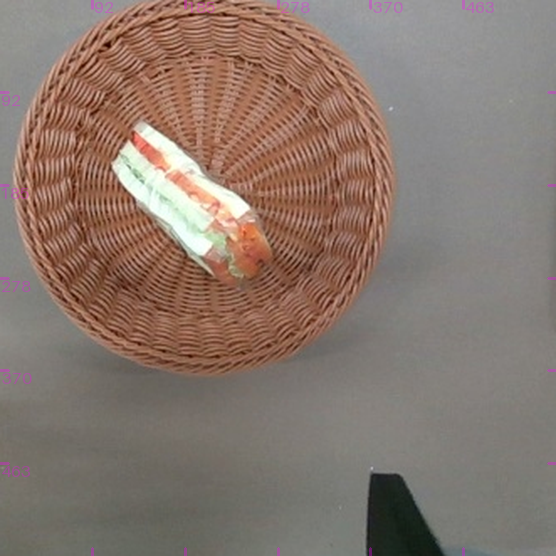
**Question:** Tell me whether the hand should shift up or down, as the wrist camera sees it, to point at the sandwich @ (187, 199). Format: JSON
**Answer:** {"result": "up"}

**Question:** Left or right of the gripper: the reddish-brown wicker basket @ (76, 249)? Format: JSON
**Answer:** {"result": "left"}

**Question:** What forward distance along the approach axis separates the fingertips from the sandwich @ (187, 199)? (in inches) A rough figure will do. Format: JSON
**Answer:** {"result_in": 12}

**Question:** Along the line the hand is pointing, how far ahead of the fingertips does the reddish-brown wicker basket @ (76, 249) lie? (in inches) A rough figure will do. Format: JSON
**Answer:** {"result_in": 15}

